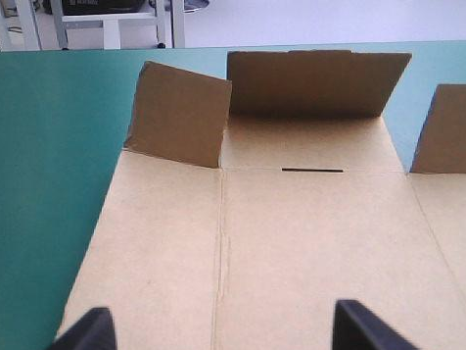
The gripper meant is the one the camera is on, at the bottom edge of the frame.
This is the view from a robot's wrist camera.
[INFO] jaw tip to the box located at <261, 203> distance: 13 inches.
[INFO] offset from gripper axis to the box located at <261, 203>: 2 inches to the right, 3 inches down.
